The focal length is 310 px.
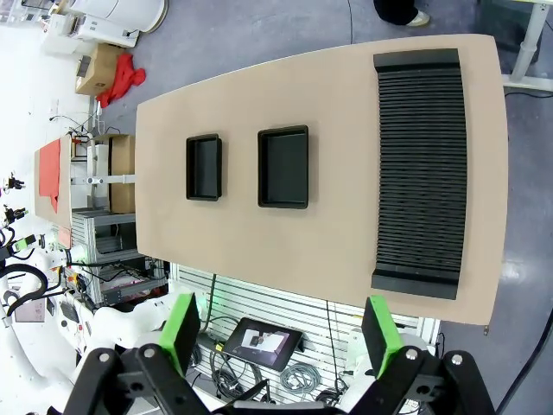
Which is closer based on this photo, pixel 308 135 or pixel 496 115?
pixel 496 115

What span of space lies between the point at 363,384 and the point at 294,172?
520 millimetres

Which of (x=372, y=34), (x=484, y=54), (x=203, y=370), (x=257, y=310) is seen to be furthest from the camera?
(x=372, y=34)

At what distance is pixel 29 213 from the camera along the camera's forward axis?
2.62 meters

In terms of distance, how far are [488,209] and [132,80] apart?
303.7 cm

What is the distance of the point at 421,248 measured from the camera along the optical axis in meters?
0.56

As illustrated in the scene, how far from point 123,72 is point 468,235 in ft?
10.36

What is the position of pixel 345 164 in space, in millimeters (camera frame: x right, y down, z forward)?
(151, -113, 663)

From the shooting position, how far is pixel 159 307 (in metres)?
1.05

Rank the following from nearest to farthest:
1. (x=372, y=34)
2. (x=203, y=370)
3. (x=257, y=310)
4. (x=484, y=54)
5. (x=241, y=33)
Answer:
(x=484, y=54), (x=257, y=310), (x=203, y=370), (x=372, y=34), (x=241, y=33)

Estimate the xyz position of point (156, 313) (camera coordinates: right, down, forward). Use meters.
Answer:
(-0.437, 0.356, 1.034)

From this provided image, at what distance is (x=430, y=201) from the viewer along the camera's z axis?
54.6 cm

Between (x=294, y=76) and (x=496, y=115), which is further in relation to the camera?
(x=294, y=76)

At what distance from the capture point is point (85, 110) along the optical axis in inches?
120.20

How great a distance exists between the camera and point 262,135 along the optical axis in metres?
0.74

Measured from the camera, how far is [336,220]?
0.69 metres

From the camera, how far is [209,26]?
200.8 centimetres

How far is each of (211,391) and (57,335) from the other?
8.414 ft

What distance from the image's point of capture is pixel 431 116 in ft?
1.73

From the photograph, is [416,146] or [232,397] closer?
[416,146]

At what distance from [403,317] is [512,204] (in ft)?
2.96

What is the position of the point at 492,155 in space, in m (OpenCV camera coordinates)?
(0.412, -0.116, 0.480)

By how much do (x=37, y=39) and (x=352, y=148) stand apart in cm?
381.7
